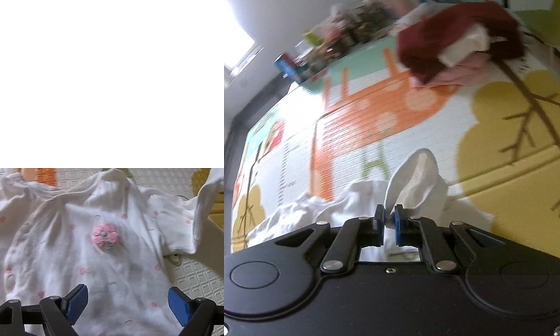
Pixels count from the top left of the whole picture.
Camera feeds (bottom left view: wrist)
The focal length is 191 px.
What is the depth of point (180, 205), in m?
0.296
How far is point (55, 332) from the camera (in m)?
0.065
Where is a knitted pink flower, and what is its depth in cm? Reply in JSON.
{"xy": [105, 237], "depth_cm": 20.5}
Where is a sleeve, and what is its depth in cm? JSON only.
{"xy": [208, 190], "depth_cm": 18.8}
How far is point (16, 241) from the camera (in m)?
0.182
